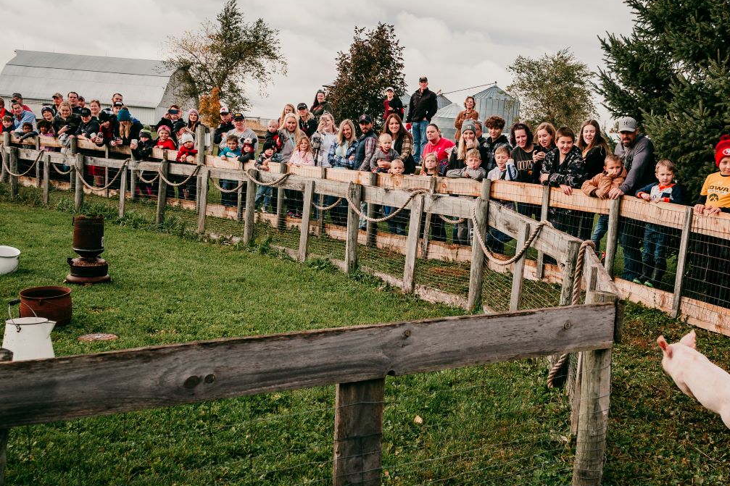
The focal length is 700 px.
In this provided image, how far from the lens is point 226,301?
827 cm

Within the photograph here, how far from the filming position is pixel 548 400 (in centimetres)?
521

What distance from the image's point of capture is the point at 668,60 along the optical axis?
35.1ft

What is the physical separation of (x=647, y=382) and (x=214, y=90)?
1722 inches

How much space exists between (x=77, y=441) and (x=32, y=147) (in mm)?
16156

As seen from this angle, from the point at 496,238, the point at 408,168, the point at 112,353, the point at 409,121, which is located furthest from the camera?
the point at 409,121

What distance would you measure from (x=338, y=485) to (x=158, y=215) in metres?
12.4

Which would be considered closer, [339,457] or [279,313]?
[339,457]

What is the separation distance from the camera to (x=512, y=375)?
19.0 ft

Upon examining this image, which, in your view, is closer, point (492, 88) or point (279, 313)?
point (279, 313)

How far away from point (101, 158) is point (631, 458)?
15615 mm

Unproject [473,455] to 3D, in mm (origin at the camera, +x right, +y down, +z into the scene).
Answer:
(688, 1339, 4351)

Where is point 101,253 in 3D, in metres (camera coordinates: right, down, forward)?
(-3.44, 0.14, 9.85)

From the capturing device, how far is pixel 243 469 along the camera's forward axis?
419 centimetres

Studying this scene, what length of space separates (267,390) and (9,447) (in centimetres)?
241

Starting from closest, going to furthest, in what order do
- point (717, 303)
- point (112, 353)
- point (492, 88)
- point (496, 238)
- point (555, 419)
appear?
point (112, 353)
point (555, 419)
point (717, 303)
point (496, 238)
point (492, 88)

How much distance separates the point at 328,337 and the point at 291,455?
184 cm

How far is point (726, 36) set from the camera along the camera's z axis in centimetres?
974

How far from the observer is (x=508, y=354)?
3.25 m

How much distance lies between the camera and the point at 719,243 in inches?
278

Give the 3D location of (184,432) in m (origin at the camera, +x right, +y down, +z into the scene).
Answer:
(-1.15, 1.23, 4.72)

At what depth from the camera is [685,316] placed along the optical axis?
23.8 ft

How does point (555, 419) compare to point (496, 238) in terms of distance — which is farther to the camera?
point (496, 238)
